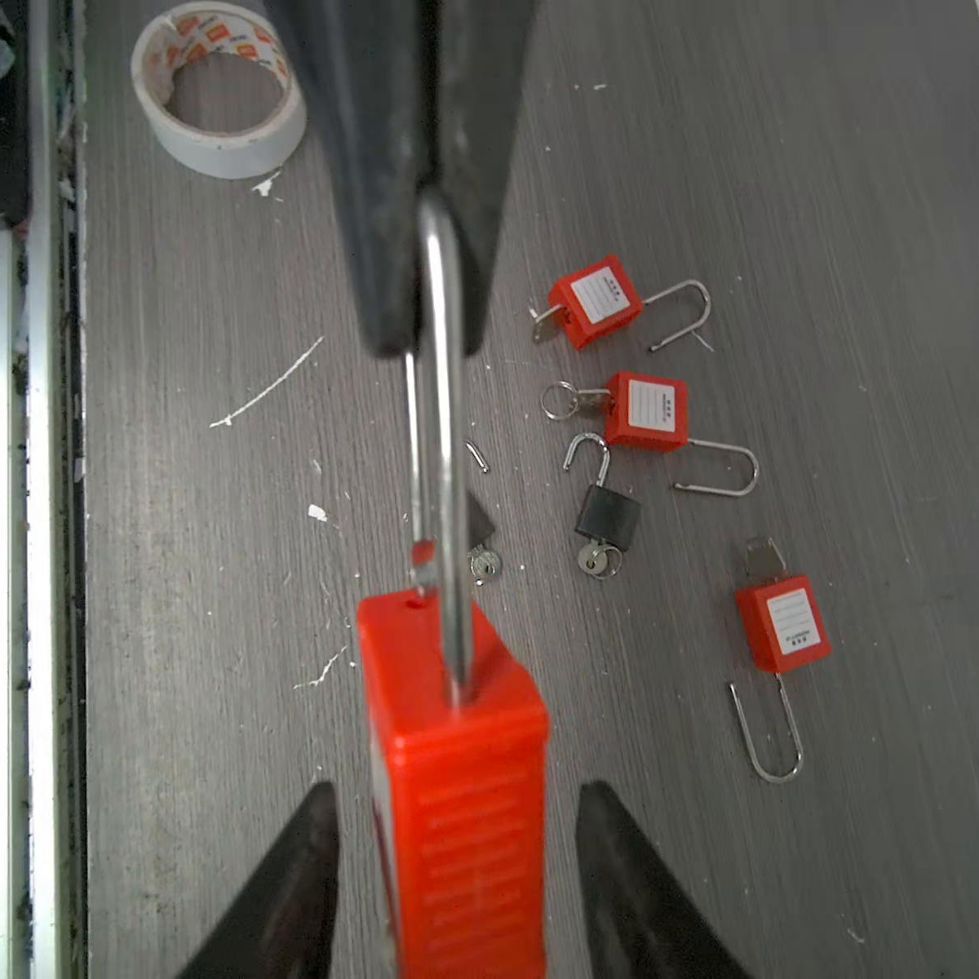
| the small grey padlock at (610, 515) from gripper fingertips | 25 centimetres |
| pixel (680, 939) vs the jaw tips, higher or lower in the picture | lower |
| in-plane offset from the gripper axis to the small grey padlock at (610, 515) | 9 centimetres right, 7 centimetres down |
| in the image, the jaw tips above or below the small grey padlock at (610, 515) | below |
